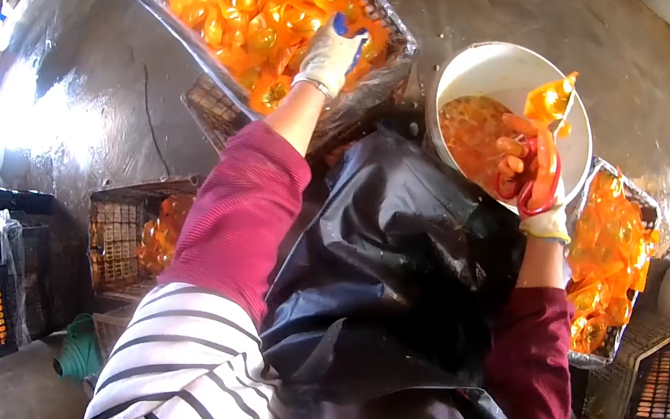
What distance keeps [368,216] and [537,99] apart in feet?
0.857

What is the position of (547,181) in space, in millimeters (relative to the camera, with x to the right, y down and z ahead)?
(253, -40, 299)

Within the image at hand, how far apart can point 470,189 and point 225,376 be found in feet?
1.206

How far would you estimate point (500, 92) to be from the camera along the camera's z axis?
0.559 m

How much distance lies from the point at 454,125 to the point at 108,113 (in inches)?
49.42

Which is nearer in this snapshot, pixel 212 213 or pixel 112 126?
pixel 212 213

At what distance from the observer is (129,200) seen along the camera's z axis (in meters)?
0.847

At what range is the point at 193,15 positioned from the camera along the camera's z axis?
411mm

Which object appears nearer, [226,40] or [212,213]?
[212,213]

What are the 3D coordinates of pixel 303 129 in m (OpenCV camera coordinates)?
(-0.036, -0.089, 0.331)

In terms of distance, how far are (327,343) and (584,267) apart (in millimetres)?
608

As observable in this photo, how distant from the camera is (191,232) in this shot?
0.714ft

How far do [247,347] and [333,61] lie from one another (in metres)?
0.336

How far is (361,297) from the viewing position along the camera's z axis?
1.176 feet

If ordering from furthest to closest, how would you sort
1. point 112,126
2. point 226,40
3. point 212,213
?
point 112,126 > point 226,40 > point 212,213

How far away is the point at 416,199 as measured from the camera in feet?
1.186

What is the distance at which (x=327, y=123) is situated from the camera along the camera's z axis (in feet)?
1.633

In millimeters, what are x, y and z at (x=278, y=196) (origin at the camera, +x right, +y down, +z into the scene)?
(-54, -13, 288)

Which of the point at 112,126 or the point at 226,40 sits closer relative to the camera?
the point at 226,40

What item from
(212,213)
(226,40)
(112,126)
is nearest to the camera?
(212,213)

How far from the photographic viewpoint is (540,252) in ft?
0.968

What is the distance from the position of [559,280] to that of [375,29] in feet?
1.696

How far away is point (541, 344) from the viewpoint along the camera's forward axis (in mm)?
249
